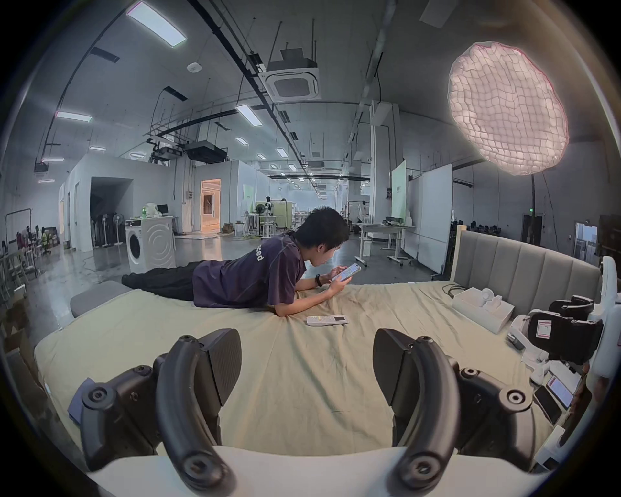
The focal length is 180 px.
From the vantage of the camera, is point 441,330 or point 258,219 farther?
point 258,219

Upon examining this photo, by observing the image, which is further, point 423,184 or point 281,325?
point 423,184

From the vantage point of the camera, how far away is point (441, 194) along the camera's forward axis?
2447mm

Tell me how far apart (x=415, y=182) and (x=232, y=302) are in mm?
4217

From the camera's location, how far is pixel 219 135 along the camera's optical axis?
5824 mm

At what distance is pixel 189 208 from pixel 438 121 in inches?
423.60

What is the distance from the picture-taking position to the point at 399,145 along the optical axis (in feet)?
17.255

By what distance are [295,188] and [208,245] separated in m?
4.157

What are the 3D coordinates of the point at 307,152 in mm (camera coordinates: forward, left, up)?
(7154, 125, 4148)

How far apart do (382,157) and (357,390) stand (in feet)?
21.561

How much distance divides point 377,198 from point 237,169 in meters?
5.425

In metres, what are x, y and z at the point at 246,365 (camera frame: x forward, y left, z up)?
(0.411, 0.172, -0.312)

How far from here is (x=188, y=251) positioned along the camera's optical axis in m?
3.949

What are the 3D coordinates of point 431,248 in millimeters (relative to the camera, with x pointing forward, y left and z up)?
(2834, -2169, 19)

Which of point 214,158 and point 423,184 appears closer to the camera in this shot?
point 423,184

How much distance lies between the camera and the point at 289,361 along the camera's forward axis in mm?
446

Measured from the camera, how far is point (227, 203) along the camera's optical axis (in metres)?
6.761

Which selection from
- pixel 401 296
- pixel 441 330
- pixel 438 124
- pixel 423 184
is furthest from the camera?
pixel 438 124

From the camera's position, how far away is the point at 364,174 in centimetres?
697.2

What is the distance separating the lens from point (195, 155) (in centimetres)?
555.5

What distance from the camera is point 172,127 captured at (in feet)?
13.793

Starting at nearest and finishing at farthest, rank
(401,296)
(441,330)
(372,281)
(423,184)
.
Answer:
1. (441,330)
2. (401,296)
3. (372,281)
4. (423,184)

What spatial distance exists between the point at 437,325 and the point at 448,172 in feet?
8.917
